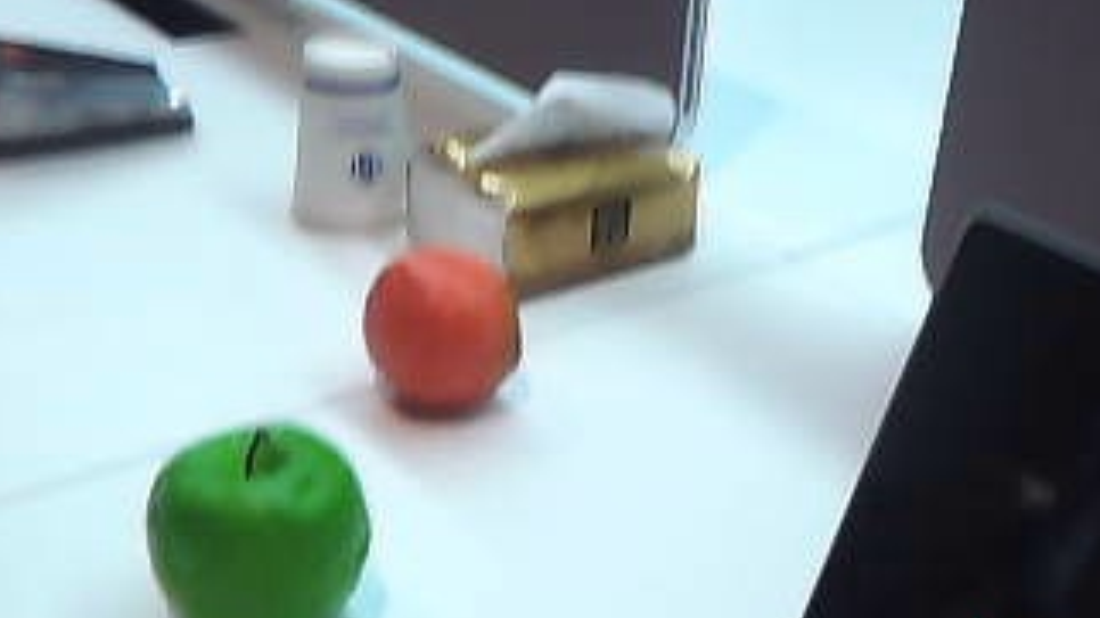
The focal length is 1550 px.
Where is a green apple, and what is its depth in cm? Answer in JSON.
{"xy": [254, 513], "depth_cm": 53.9}
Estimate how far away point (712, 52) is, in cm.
124.0
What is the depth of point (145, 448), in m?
0.69
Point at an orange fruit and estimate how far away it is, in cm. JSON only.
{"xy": [442, 332], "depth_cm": 69.5}
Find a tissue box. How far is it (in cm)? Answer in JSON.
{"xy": [596, 206], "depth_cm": 83.9}
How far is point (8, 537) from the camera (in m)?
0.63
